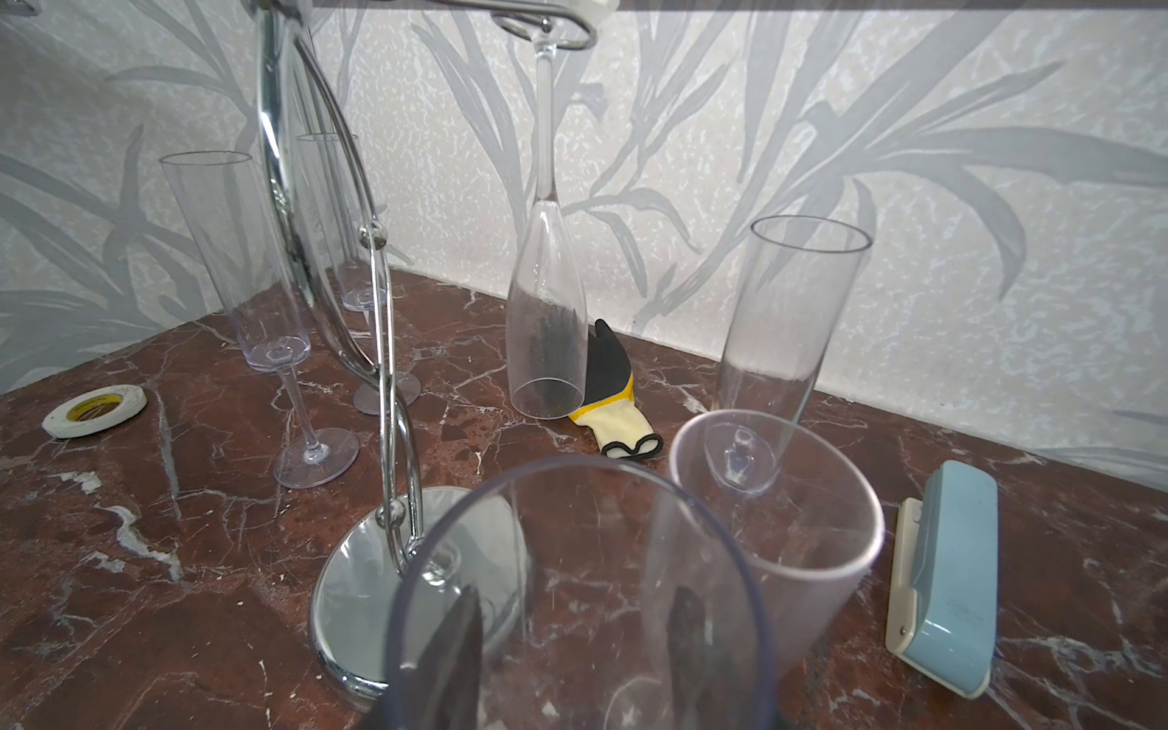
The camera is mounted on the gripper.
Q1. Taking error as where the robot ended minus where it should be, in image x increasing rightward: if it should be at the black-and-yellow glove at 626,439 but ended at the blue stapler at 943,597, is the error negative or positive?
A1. Positive

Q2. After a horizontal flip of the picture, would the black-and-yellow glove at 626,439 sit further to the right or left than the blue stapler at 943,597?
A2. Right

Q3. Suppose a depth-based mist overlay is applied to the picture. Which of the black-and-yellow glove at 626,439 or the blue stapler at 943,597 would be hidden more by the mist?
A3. The black-and-yellow glove

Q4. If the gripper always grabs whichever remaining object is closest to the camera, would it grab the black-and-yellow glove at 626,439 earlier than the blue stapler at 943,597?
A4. No

